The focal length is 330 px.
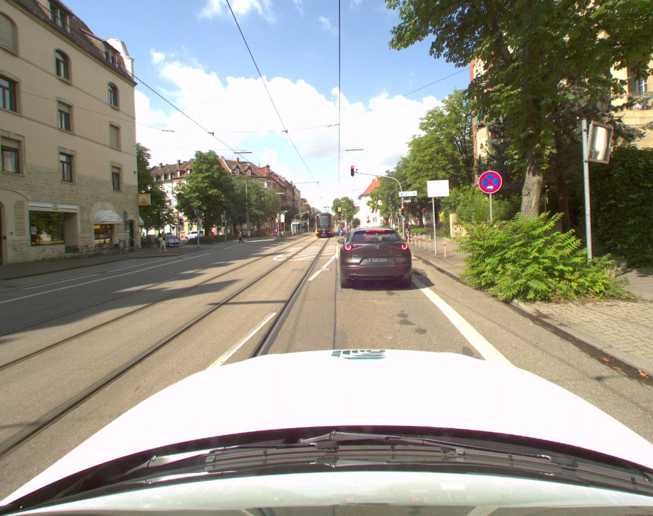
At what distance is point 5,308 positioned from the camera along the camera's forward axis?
8.67m

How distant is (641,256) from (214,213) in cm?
4764

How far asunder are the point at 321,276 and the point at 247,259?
8313 mm

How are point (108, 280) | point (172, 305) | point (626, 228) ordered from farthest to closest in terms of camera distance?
point (108, 280) → point (626, 228) → point (172, 305)

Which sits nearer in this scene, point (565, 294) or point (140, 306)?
point (565, 294)

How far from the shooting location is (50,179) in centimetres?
2232

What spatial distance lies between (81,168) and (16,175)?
5.00m

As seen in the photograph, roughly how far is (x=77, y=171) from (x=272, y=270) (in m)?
20.6

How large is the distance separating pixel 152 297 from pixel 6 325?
2469mm

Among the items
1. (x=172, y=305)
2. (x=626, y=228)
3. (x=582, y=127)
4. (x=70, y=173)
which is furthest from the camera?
(x=70, y=173)

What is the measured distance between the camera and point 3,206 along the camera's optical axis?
19.5m

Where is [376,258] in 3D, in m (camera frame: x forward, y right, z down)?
(7.87, 1.23, -0.01)

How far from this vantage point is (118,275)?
14777mm

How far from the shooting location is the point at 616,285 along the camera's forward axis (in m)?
5.87

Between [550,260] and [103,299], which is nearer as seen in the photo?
[550,260]

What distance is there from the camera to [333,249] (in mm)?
21929

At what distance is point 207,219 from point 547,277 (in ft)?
156

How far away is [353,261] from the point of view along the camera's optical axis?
25.7 feet

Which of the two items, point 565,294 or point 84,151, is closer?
point 565,294

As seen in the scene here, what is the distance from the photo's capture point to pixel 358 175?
99.3 ft

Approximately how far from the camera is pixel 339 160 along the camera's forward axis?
19322 millimetres

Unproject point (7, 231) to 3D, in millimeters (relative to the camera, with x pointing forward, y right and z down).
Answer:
(19723, -17382, -1562)

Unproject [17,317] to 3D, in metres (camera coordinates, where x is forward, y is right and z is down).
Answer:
(7.47, -6.24, 1.13)
